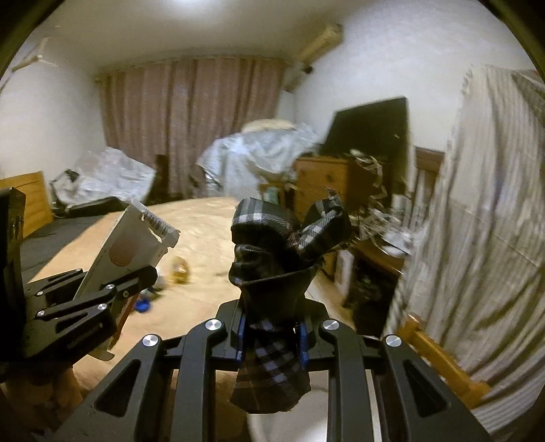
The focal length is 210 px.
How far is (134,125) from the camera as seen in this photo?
2093 mm

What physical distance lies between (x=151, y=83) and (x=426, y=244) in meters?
3.29

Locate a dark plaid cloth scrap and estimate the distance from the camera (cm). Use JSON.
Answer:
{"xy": [282, 251], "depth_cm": 9.2}

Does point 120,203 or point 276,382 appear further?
point 120,203

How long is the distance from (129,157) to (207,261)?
2586 mm

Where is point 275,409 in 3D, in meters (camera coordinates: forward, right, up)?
(0.084, 0.002, -0.098)

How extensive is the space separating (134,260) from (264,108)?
3.03 m

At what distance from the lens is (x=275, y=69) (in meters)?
2.44

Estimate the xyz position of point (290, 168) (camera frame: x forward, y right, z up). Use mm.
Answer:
(2098, 186, 646)

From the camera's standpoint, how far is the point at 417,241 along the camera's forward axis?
65.8 cm

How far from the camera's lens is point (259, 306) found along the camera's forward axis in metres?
0.09

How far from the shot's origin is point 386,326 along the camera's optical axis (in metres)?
0.69

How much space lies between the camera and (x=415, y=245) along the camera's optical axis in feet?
2.19

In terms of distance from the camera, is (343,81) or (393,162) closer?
(393,162)

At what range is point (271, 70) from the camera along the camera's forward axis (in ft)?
7.99

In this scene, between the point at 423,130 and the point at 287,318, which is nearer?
the point at 287,318

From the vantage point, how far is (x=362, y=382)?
5.0 centimetres

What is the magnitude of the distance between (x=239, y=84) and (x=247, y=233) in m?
3.08
